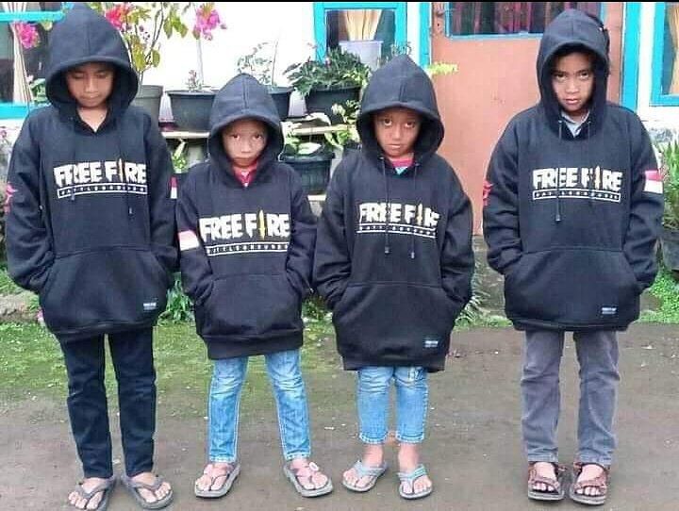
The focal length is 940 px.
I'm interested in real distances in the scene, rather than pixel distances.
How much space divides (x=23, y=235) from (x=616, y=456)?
8.01ft

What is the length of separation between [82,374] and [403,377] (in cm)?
116

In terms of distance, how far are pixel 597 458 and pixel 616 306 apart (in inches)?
24.3

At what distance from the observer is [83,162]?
10.6ft

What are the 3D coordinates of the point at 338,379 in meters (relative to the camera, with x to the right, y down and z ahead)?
(-0.01, 0.61, 4.67)

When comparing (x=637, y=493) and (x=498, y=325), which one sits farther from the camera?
(x=498, y=325)

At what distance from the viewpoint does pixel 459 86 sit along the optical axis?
6.57 meters

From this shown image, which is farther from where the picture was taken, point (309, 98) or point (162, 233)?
point (309, 98)

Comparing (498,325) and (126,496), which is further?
(498,325)

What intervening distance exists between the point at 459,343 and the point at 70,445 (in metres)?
2.16

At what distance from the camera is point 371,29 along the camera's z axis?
649cm

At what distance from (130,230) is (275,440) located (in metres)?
1.22

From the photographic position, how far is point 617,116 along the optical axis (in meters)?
3.33

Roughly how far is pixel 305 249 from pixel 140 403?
831mm

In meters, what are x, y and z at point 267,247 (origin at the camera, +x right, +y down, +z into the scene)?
(-0.26, -0.03, 3.38)

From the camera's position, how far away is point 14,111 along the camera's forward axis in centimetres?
661

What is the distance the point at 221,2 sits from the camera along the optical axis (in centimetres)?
638

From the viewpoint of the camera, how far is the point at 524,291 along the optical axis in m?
3.33

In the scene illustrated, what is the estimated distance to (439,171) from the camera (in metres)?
3.40

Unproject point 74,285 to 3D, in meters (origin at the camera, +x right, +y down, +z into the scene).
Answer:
(-0.91, 0.10, 3.25)

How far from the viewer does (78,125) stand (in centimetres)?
327
